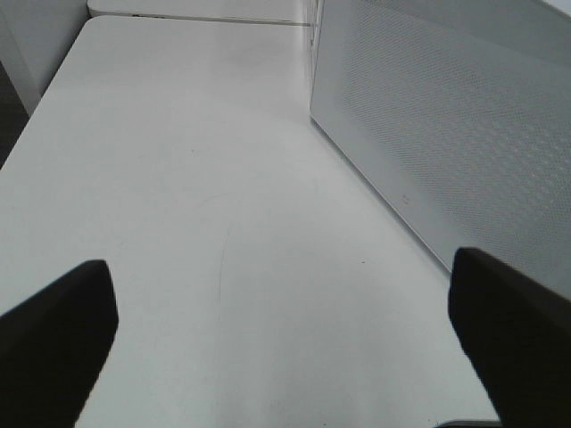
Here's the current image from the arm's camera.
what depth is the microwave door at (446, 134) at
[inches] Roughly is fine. 14
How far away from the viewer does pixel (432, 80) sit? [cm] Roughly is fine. 35
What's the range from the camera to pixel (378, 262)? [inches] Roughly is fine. 17
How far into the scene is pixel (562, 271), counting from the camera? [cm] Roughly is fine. 30
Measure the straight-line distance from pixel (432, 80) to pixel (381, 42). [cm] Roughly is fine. 6
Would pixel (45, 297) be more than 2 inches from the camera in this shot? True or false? True.
